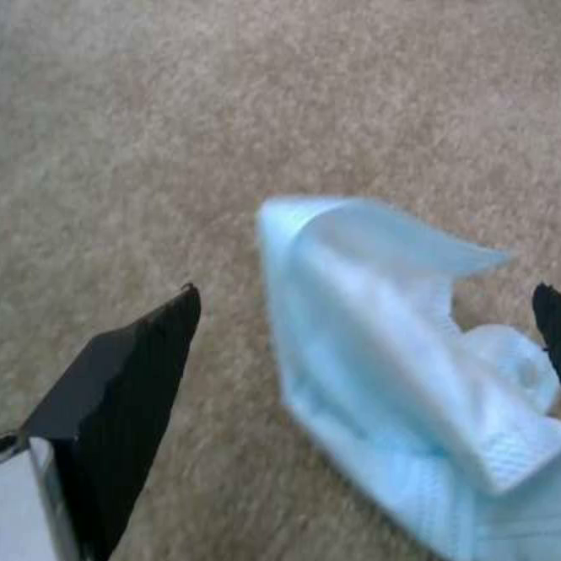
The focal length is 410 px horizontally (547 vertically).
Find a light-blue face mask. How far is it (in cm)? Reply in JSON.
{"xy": [426, 410], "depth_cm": 10.0}
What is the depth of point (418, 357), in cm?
10.1
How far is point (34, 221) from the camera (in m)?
0.181
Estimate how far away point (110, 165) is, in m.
0.203
